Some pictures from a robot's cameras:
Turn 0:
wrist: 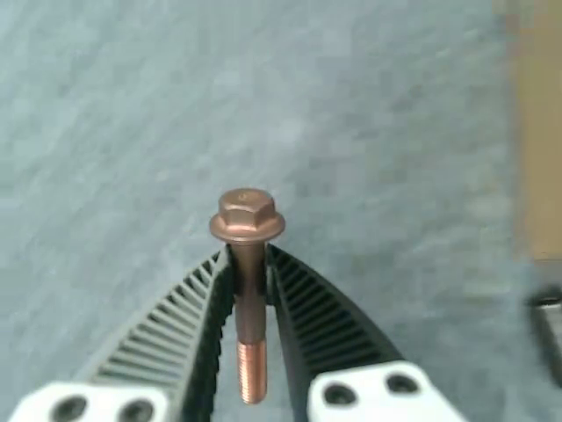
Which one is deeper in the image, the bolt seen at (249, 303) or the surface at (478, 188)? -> The surface at (478, 188)
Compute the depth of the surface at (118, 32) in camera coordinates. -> 17.6 centimeters
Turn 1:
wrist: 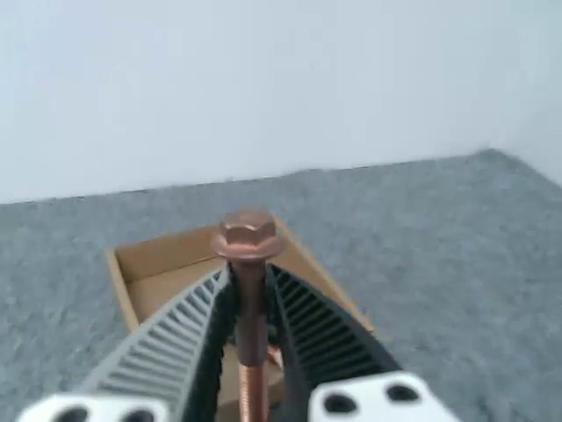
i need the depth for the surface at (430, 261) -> 42.1 centimeters
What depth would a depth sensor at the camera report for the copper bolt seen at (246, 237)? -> 11.0 centimeters
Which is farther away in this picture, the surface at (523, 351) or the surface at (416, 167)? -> The surface at (416, 167)
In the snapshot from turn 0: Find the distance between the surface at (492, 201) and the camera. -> 16.4 centimeters
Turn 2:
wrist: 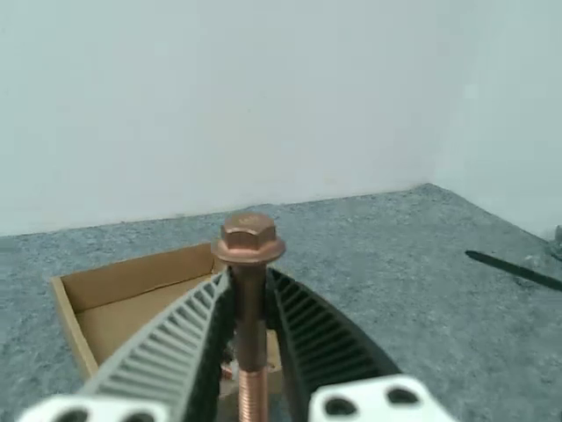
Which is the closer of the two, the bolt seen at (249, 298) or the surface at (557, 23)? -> The bolt seen at (249, 298)
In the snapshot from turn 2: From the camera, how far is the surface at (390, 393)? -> 7.4 centimeters
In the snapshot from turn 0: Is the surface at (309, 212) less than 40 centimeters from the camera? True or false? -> True
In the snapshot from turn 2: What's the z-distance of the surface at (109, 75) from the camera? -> 39.6 centimeters
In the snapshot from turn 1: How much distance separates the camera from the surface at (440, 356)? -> 32.9 centimeters
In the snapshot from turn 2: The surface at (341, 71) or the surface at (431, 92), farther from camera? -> The surface at (431, 92)
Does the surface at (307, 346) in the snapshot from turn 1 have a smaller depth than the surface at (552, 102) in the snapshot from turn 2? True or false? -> True
